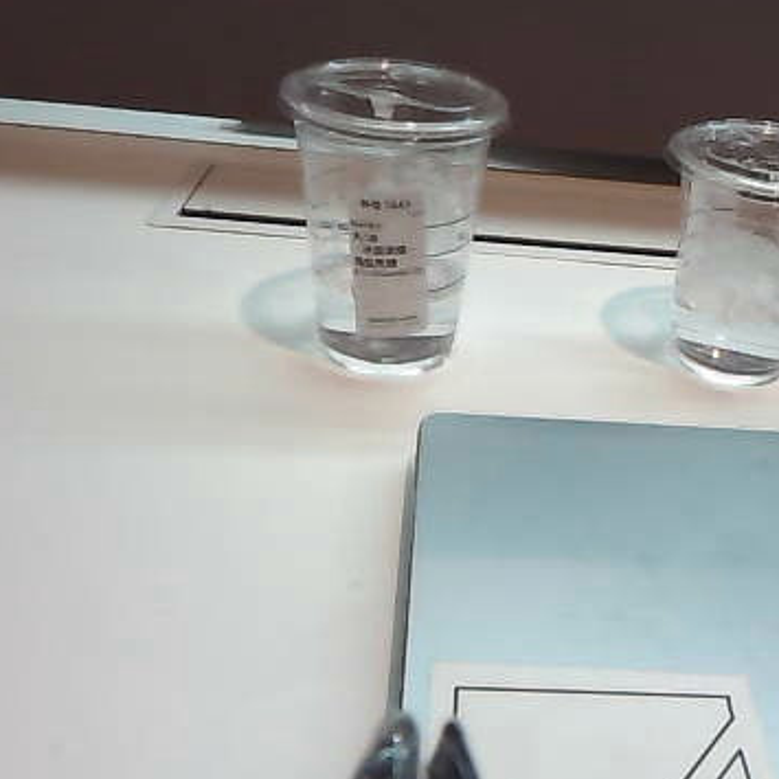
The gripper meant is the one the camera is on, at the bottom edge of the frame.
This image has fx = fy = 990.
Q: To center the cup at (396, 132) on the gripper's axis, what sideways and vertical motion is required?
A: You'd move 4.4 cm to the left and 3.3 cm down.
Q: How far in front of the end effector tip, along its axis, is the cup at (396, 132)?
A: 32.3 cm more.
